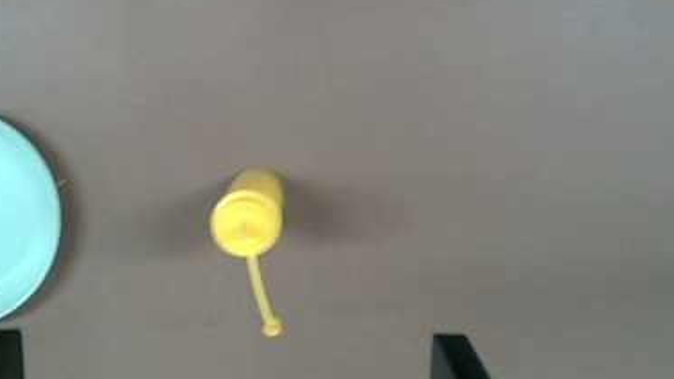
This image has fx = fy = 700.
How far is it, along the gripper's heading, from the fingertips to the yellow squeeze bottle at (248,214)? Answer in a sentence.
Along the tool axis, the yellow squeeze bottle at (248,214) sits beyond the tool tip by 311 millimetres.
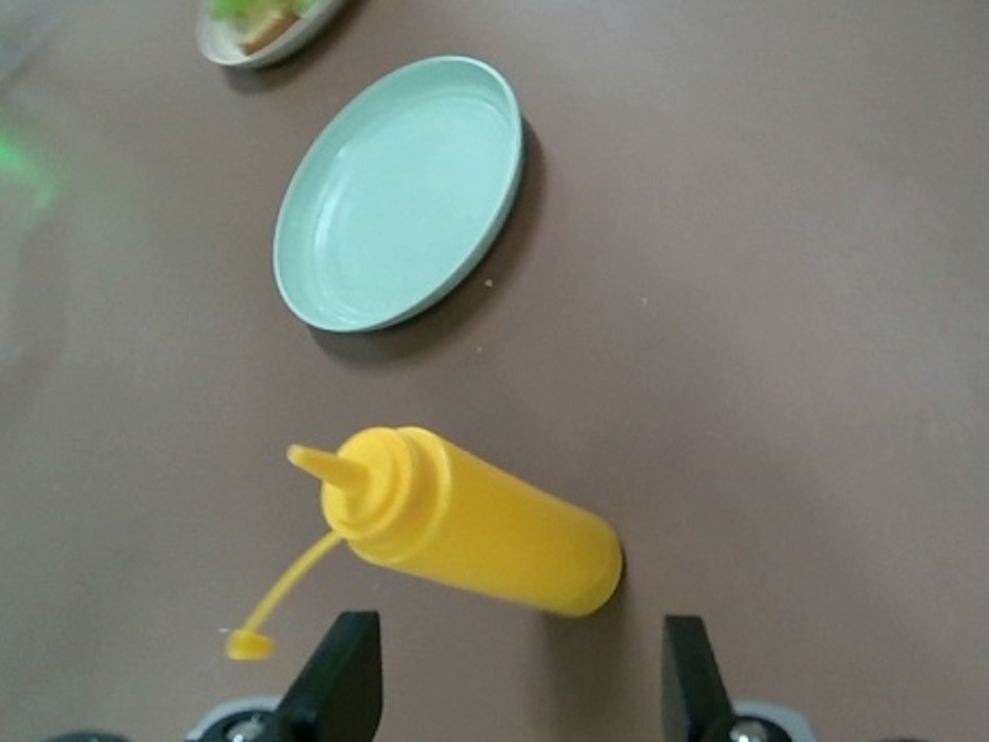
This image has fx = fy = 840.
How far is it, along the gripper's heading, from the fingertips to the yellow squeeze bottle at (428,510)? Answer in a sentence.
Along the tool axis, the yellow squeeze bottle at (428,510) sits beyond the tool tip by 106 millimetres.
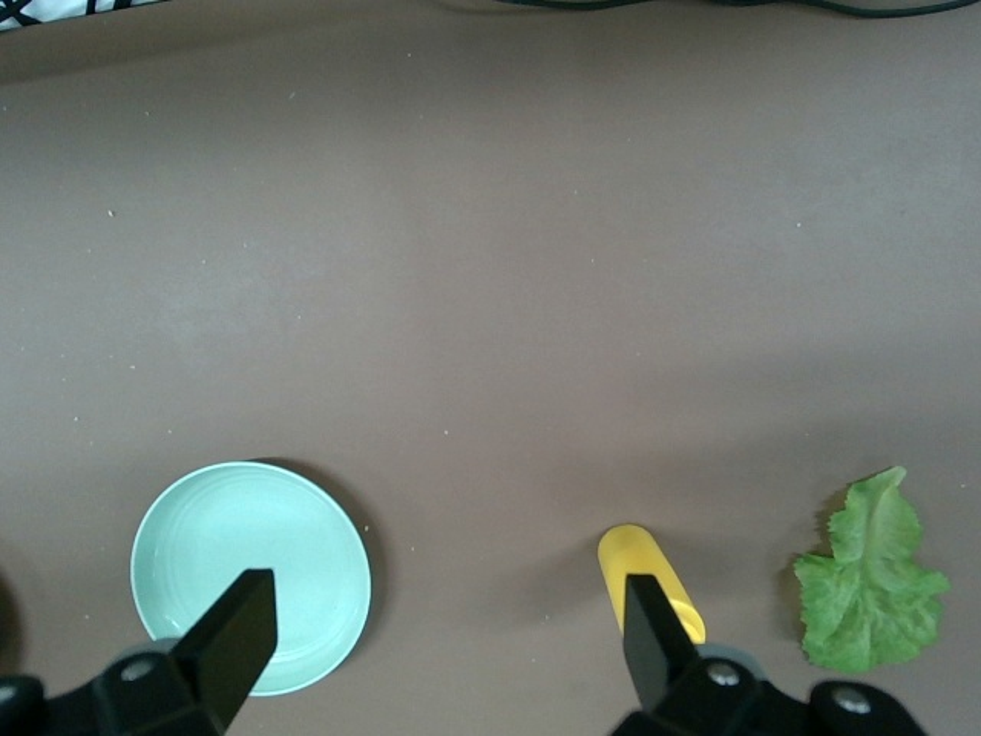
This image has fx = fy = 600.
How far is it, along the gripper's heading, from the fingertips to the mint green plate at (233,517)? Answer in a sentence.
Along the tool axis, the mint green plate at (233,517) sits beyond the tool tip by 319 millimetres.
